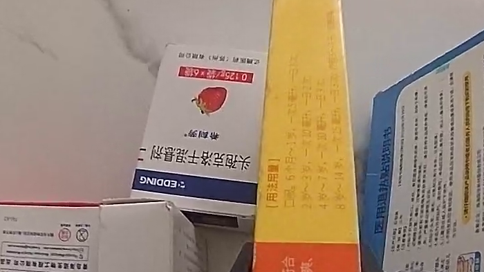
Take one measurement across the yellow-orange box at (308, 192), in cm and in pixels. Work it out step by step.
True span ≈ 2.3 cm
Edge pixels: (257, 191), (356, 193)
Span in the image = sqrt((356 - 257)^2 + (193 - 191)^2) = 99 px
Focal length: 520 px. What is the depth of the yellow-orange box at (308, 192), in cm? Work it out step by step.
Depth = focal length * true span / span in the image = 520 * 2.3 / 99 = 12.1 cm
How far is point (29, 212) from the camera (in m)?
0.20
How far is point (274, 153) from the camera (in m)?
0.13
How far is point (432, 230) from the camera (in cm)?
19.5
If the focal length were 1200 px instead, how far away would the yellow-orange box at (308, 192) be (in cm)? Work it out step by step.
Depth = focal length * true span / span in the image = 1200 * 2.3 / 99 = 27.9 cm
